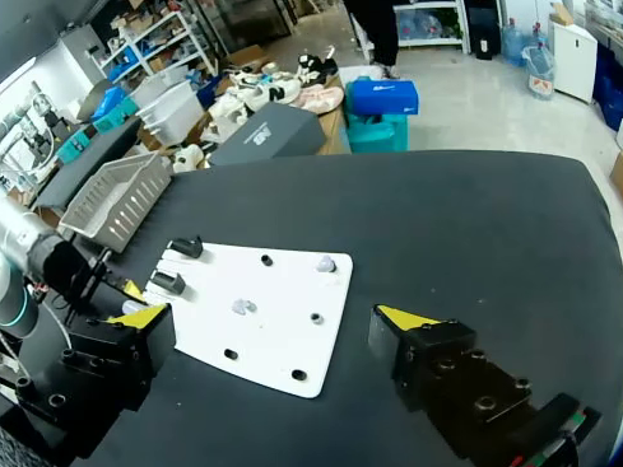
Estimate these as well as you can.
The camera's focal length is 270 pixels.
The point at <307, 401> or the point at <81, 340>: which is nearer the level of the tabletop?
point at <307, 401>

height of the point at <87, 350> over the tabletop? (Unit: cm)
22.1

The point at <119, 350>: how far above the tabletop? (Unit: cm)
21.7

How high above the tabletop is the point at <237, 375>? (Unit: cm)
0.0

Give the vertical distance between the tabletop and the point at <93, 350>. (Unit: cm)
22.0

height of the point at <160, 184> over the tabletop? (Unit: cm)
1.5

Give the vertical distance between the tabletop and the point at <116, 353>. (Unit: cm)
21.7

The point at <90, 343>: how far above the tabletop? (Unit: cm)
22.2

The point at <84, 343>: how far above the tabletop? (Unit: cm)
22.3

